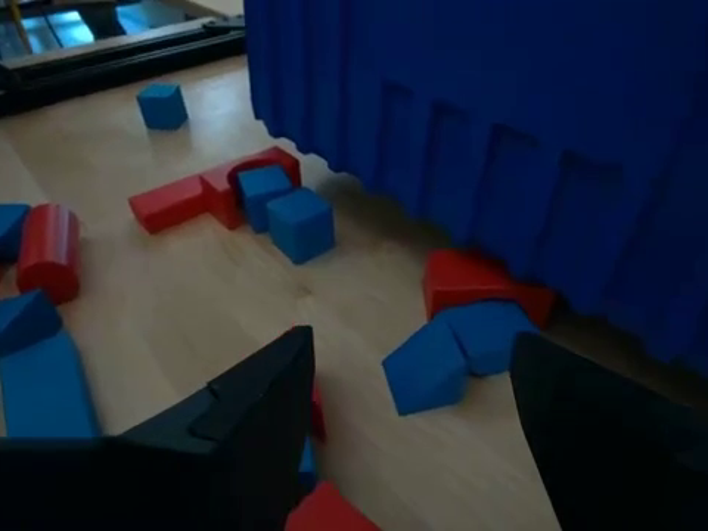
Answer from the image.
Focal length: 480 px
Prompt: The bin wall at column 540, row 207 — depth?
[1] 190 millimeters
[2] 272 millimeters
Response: 1

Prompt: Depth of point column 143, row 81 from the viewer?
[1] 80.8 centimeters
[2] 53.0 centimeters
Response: 2

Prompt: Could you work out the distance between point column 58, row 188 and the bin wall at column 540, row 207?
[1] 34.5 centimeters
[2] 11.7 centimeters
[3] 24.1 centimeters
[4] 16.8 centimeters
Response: 1

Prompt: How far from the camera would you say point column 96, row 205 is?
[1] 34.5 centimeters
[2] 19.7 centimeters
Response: 1

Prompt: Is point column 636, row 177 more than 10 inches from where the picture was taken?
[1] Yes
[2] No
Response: 2

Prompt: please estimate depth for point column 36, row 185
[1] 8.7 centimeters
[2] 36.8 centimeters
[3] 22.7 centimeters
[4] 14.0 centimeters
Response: 2

